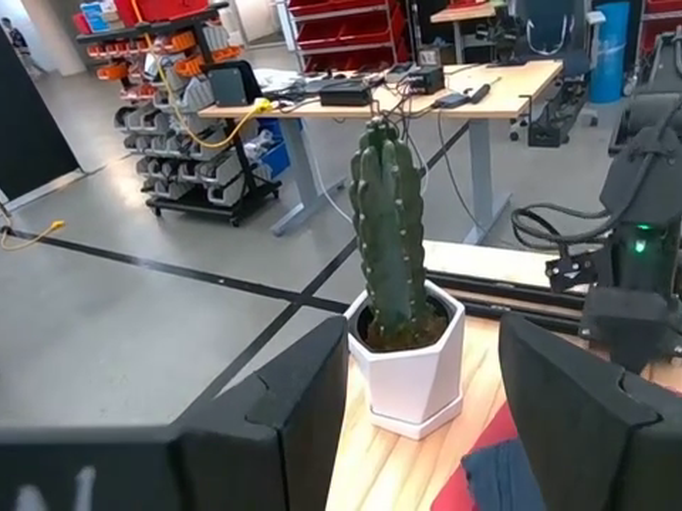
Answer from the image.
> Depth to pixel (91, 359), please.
91.5 in
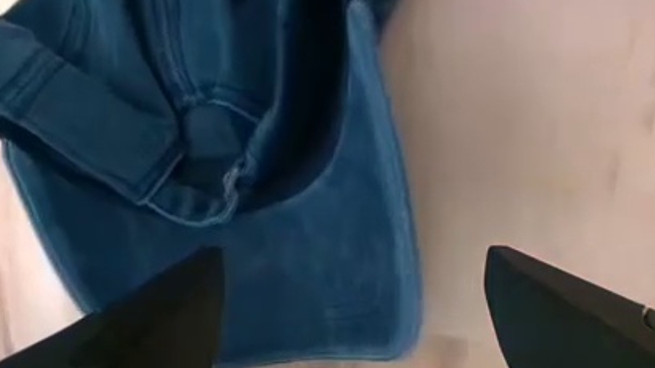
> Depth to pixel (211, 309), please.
3.7 in
